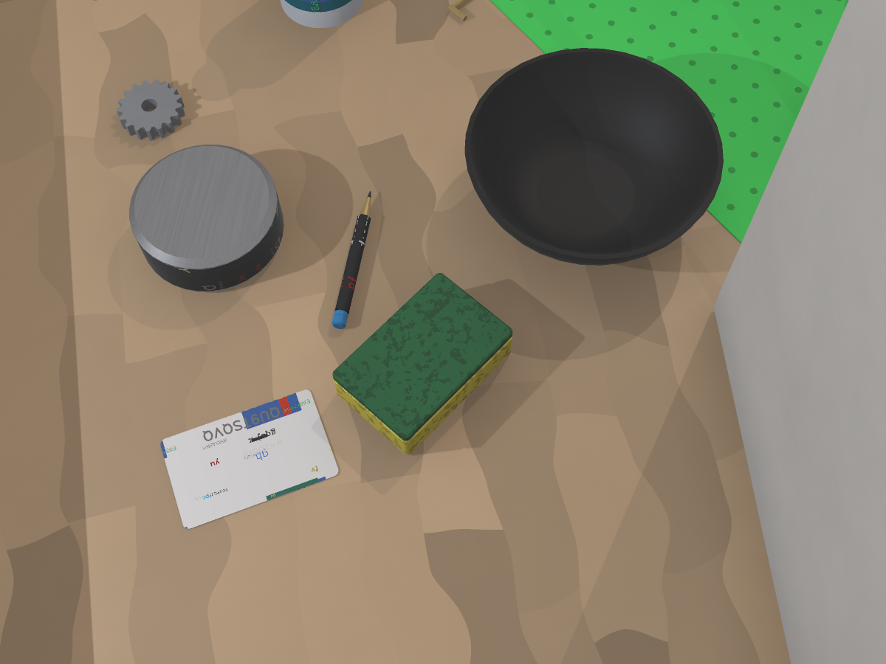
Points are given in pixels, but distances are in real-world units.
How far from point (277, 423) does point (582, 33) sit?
331 mm

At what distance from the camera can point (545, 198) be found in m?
0.657

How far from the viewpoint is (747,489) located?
578 millimetres

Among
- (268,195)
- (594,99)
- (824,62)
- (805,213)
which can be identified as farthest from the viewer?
(594,99)

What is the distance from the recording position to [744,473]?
0.582m

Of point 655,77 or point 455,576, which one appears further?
point 655,77

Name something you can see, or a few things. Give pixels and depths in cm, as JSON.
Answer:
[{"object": "card", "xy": [248, 459], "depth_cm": 58.9}, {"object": "can", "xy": [207, 218], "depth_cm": 61.8}]

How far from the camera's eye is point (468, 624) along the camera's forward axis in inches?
21.59

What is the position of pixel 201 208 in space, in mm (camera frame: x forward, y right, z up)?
(621, -137, 70)

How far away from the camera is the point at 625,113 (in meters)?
0.667

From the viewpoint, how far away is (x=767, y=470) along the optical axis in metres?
0.548

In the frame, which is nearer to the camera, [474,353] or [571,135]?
[474,353]

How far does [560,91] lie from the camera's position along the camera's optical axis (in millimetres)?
665

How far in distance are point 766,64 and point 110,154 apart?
16.62 inches

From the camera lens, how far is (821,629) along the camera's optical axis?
48.8cm

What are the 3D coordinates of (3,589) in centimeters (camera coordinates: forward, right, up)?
(56.0, -22.6, -13.2)

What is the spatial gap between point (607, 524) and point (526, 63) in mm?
274

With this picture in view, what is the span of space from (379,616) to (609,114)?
0.331 metres
